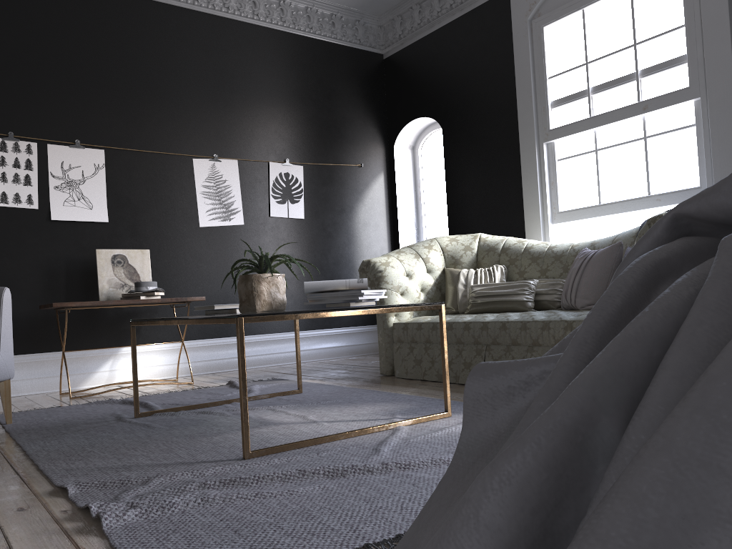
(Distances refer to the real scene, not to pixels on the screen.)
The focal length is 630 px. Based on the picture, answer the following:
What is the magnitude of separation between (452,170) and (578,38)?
5.98 feet

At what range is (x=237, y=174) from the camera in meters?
6.34

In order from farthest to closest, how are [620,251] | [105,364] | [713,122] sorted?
1. [105,364]
2. [713,122]
3. [620,251]

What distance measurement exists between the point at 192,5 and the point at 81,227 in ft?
7.98

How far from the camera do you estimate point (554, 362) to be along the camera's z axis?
0.65 metres

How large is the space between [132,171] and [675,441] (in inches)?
232

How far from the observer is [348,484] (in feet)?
6.65

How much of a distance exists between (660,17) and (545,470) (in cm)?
517

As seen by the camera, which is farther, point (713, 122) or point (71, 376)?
point (71, 376)

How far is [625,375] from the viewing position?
0.51 metres

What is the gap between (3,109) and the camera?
5145 millimetres

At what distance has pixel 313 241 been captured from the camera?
22.4ft

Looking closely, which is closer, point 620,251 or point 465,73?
point 620,251

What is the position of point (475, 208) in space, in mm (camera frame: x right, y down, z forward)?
(1104, -798, 6419)

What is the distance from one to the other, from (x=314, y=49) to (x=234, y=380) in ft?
12.5

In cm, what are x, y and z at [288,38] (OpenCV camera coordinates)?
(-83, -266, 677)

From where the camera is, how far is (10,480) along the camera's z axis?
2.35 meters

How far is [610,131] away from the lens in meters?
5.14

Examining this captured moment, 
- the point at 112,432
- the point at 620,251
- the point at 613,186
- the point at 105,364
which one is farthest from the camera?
the point at 105,364

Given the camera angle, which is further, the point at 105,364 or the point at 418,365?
the point at 105,364

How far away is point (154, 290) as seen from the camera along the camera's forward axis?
5121 mm

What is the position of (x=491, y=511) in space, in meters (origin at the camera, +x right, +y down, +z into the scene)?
(0.10, 0.17, 0.49)

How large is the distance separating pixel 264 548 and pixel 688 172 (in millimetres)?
4327
